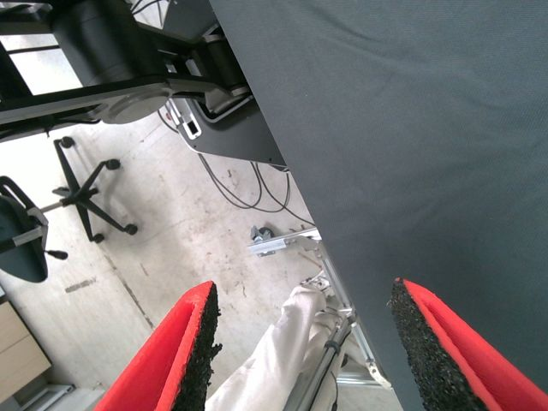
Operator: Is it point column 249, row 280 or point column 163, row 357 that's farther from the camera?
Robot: point column 249, row 280
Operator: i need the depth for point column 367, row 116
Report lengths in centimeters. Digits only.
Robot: 21.9
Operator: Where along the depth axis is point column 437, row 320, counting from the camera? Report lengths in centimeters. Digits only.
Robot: 7.5
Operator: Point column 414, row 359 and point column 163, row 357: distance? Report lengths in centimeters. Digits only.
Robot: 6.0
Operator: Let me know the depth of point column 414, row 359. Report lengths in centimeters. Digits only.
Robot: 8.1
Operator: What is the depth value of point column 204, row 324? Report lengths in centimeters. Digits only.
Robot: 7.8
